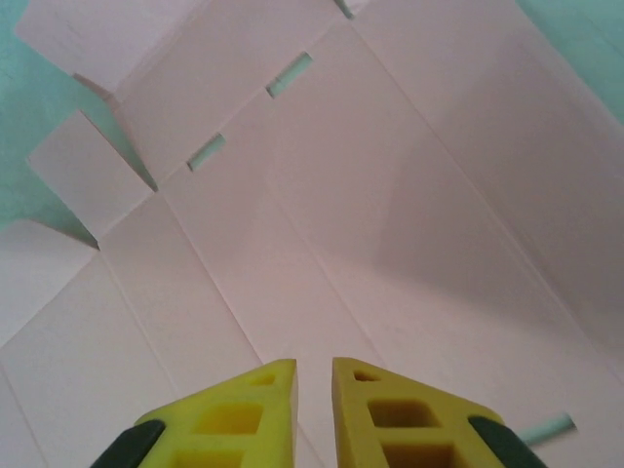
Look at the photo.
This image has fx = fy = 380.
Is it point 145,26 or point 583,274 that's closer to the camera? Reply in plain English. Of point 583,274 and point 145,26, the one nearer the lens is point 583,274.
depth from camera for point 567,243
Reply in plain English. The depth of point 567,243 is 4 inches.
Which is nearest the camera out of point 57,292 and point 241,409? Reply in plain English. Between point 241,409 and point 57,292, the nearer to the camera turns out to be point 241,409.
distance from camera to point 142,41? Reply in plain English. Looking through the camera, point 142,41 is about 6 inches away.
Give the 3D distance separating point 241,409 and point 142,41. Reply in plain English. The Euclidean distance from point 241,409 to point 142,41 measures 6 inches.
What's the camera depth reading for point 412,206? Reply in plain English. The image puts point 412,206 at a depth of 5 inches.
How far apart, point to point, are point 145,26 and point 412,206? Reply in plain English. As the crow flies, point 145,26 to point 412,206 is 5 inches.
